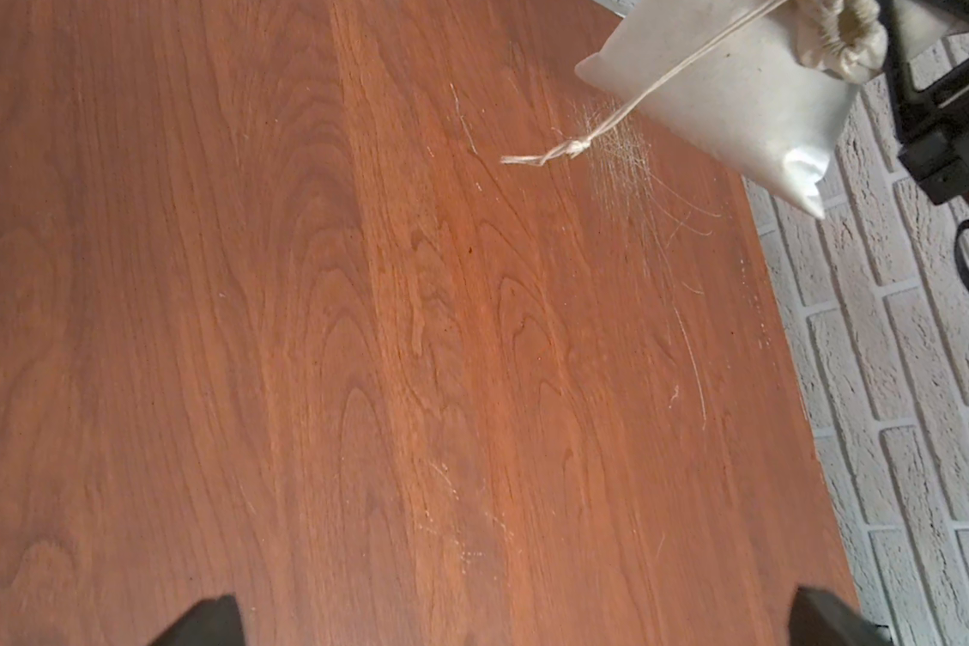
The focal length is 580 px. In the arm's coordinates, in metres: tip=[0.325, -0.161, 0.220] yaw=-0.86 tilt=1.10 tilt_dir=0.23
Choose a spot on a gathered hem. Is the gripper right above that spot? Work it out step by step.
Gathered hem: at (853, 40)
Going straight down, the gripper lands at: (179, 595)
Offset right in the image ≈ 0.189 m
Offset up in the image ≈ 0.228 m
Image right, in the arm's axes = (cos(yaw), sin(yaw)) = (cos(-0.86), sin(-0.86)) = (0.652, -0.758)
Image up, in the arm's axes = (-sin(yaw), cos(yaw)) = (0.758, 0.652)
Move = offset right × image right + offset up × image up = 0.189 × (0.652, -0.758) + 0.228 × (0.758, 0.652) = (0.296, 0.005) m
Target = tip + move = (0.325, -0.161) + (0.296, 0.005) = (0.621, -0.156) m
Length of the move = √(0.296² + 0.005²) = 0.296 m
Lined up (within 0.02 m)? 0.296 ≥ 0.02, so no
